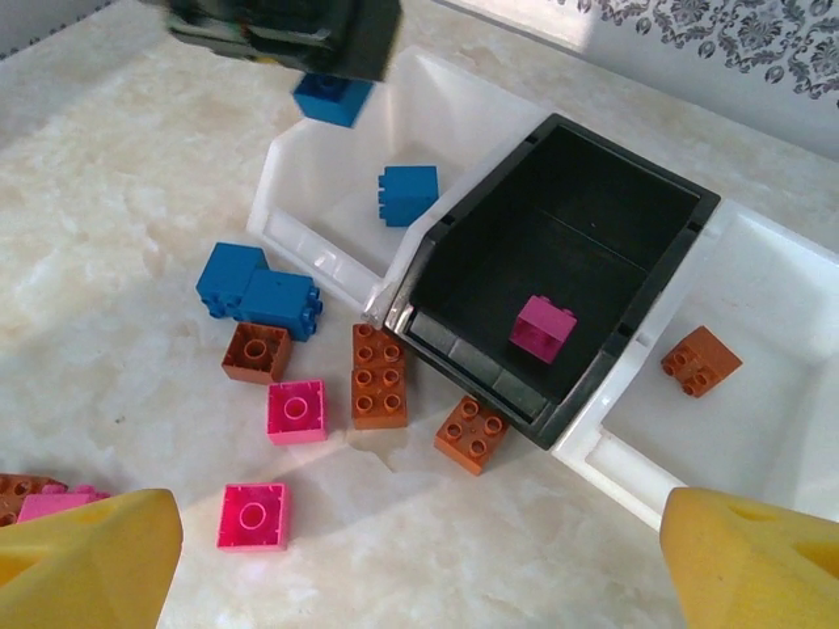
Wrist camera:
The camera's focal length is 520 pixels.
Would denying that the pink lego near x=543, y=326 is to the right of the blue lego near x=328, y=98 be a mistake?
Yes
Which way would a fan aimed from the pink lego near x=543, y=326 at the blue lego near x=328, y=98 push the air, left or right as seen by the camera?
Left
